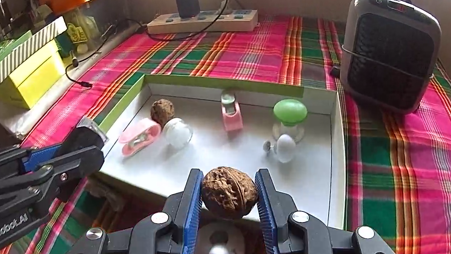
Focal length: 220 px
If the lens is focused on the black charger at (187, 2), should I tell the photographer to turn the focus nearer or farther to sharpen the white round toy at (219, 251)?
nearer

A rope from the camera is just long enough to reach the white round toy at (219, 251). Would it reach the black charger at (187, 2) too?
no

